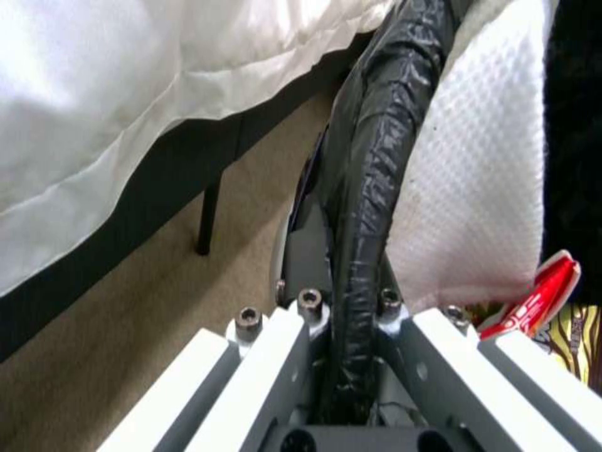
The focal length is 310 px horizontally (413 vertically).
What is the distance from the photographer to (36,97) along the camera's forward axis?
0.115 metres

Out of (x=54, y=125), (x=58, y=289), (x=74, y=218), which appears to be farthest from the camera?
(x=58, y=289)

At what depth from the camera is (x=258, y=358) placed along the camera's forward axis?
0.245 feet

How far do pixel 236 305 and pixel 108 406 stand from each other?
22.9 centimetres

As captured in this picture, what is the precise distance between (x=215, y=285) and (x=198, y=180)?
0.225 meters

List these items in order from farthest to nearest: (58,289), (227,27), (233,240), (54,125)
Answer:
1. (233,240)
2. (58,289)
3. (227,27)
4. (54,125)

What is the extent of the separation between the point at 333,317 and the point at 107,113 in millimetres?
136

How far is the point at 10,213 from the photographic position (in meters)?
0.133

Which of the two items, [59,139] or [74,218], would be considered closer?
[59,139]

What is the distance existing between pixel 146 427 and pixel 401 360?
0.221 ft

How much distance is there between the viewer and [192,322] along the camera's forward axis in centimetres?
53.3

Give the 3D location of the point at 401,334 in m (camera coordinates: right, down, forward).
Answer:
(0.030, 0.024, 0.089)

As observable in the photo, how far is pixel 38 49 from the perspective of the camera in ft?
0.364

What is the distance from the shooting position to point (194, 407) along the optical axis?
0.219 ft

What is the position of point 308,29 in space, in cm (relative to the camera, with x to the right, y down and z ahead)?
(0.8, -15.9, 32.8)

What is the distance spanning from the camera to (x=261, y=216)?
723 millimetres

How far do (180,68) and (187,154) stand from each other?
5.71 inches

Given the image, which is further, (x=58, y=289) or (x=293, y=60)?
(x=293, y=60)

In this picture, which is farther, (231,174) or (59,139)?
(231,174)

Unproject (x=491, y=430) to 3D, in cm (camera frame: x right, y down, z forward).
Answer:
(3.8, 3.1, 6.1)

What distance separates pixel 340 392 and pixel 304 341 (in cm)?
1.8

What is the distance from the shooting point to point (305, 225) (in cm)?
12.2

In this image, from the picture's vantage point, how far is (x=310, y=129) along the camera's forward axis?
100.3cm
